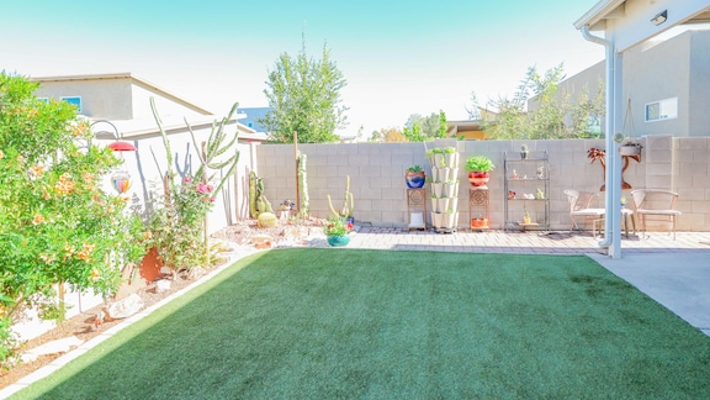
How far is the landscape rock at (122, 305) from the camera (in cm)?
378.1
